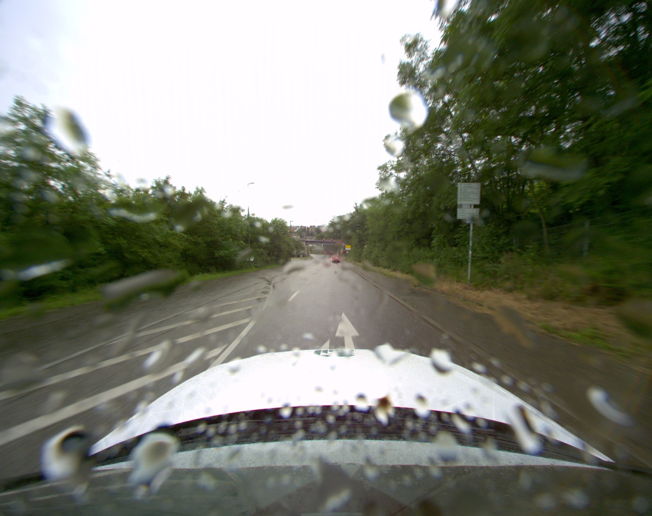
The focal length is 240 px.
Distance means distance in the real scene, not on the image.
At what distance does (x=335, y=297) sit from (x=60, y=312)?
8158 millimetres

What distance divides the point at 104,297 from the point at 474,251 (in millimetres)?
14185

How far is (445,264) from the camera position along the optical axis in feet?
39.1

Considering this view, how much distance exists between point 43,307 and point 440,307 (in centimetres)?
1175

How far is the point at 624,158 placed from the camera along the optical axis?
4.58m

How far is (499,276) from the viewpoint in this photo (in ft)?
26.5

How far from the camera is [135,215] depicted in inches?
520

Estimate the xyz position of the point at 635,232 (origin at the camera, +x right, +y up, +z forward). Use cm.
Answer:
(578, 45, 462)

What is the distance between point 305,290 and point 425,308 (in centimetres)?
571

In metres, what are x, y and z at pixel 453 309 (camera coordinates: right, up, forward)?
(3.36, -1.43, 6.65)

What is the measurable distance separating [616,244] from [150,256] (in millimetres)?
17824

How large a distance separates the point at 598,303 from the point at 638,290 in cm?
142

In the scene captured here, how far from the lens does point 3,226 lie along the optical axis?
8122 millimetres

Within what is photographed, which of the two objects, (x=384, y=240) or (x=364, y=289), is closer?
(x=364, y=289)

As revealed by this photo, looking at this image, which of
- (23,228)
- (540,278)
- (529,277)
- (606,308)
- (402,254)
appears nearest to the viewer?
(606,308)

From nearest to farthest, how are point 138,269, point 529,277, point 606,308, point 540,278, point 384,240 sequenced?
point 606,308 → point 540,278 → point 529,277 → point 138,269 → point 384,240

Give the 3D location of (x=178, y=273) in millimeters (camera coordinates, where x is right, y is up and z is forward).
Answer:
(-11101, -1230, 17815)

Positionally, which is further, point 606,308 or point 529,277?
point 529,277

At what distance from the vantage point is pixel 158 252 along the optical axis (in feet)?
46.0

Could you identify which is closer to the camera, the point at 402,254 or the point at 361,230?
the point at 402,254

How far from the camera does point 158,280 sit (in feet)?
50.5

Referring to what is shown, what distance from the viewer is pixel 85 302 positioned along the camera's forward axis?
8375 millimetres

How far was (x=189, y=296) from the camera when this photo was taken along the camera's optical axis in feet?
30.9
